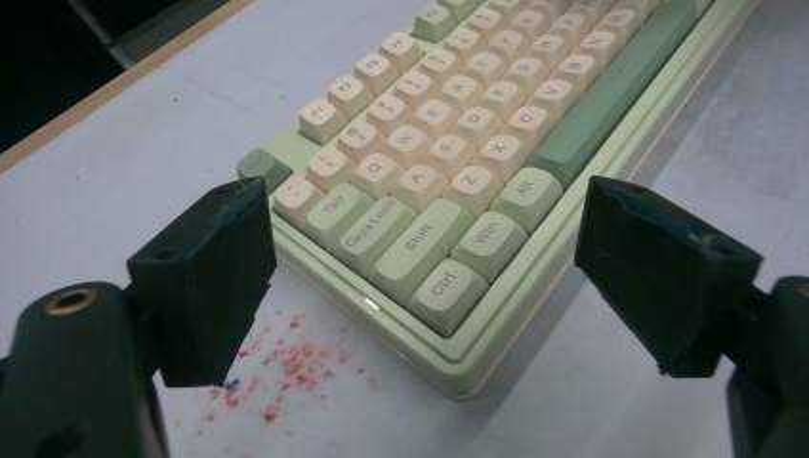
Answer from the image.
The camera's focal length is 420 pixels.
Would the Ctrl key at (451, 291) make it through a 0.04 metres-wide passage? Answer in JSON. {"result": true}
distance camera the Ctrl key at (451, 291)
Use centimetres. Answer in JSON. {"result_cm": 13.1}
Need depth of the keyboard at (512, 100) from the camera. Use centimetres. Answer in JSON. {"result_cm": 17.5}
